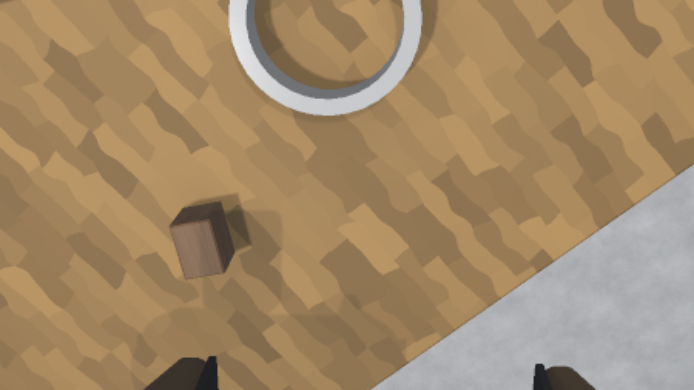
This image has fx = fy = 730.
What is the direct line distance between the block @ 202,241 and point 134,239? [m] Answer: 0.056 metres.
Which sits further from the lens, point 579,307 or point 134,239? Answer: Point 579,307.
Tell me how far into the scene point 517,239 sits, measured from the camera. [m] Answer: 0.406 metres.
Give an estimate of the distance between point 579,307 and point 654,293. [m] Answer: 0.131 metres.
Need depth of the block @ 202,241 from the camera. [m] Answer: 0.384 metres.
